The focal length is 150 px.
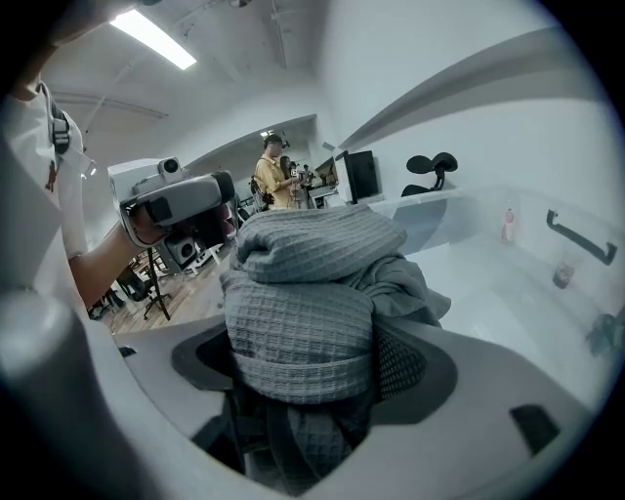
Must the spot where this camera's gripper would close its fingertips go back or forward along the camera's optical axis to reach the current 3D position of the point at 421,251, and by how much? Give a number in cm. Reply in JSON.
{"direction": "forward", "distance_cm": 13.9}

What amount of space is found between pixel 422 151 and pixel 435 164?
0.48m

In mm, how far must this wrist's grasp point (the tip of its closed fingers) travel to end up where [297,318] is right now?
51

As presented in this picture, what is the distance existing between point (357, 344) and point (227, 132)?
123.83 inches

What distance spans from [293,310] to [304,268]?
0.02 m

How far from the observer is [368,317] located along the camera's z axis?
6.9 cm

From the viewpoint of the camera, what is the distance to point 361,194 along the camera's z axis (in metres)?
1.49

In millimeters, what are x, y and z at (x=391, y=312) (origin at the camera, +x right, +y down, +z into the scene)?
(47, 38, 73)

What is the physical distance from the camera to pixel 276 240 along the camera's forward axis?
6.6cm

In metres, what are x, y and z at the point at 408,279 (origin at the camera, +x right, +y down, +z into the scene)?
(0.059, 0.020, 0.077)

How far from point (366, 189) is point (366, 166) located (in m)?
0.25

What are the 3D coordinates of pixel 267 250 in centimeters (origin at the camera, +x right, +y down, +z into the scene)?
(-2.0, 0.2, 7.0)

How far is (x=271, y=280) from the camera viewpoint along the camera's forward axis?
65 mm

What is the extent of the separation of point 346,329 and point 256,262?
52 mm

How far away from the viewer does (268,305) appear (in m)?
0.06

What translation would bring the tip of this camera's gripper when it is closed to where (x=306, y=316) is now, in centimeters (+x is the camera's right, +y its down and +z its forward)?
(0.6, -2.2, -4.6)

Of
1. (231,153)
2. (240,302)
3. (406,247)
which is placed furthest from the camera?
(231,153)

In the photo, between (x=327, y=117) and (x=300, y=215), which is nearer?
(x=300, y=215)

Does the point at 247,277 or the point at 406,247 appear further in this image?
the point at 406,247

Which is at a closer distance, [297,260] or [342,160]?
[297,260]

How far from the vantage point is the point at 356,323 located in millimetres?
65

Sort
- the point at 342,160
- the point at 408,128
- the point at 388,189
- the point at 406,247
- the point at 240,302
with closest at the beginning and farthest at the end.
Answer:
1. the point at 240,302
2. the point at 406,247
3. the point at 408,128
4. the point at 342,160
5. the point at 388,189

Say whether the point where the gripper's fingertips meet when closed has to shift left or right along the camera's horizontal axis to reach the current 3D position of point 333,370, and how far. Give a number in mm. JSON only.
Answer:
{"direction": "right", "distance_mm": 18}

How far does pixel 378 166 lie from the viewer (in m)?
1.38

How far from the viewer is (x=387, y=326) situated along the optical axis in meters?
0.06

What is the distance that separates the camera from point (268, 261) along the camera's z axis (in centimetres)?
6.5

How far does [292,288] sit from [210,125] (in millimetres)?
3324
